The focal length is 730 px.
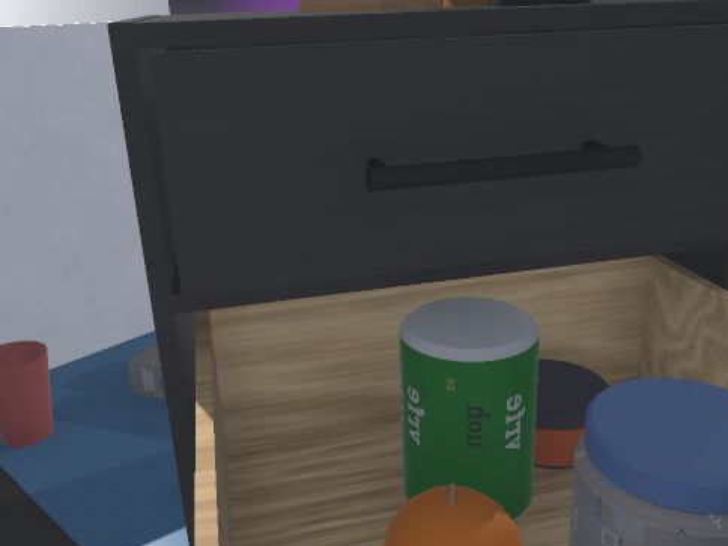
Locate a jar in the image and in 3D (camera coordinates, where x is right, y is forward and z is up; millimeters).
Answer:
[674, 494], at (105, 244, -75)

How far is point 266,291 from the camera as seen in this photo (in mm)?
392

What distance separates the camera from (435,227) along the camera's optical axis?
1.271ft

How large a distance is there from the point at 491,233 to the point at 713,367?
181mm

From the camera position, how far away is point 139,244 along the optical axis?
1143 millimetres

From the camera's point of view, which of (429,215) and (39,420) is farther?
(39,420)

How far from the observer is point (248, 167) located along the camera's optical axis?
1.168 ft

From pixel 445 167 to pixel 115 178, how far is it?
33.94 inches

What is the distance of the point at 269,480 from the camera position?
0.445m

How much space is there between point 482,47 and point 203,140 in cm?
14.4

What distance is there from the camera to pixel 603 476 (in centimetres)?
26.7

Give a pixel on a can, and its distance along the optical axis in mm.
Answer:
[470,399], 360 mm

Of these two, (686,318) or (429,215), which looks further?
(686,318)

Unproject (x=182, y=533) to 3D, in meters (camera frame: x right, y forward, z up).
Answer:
(-0.154, 0.626, -0.221)

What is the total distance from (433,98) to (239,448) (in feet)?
0.853

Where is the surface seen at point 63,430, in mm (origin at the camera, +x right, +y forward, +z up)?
(-320, 787, -168)

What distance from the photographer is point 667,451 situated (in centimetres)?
25.4

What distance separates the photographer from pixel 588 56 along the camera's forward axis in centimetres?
37.3

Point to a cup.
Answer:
(17, 391)
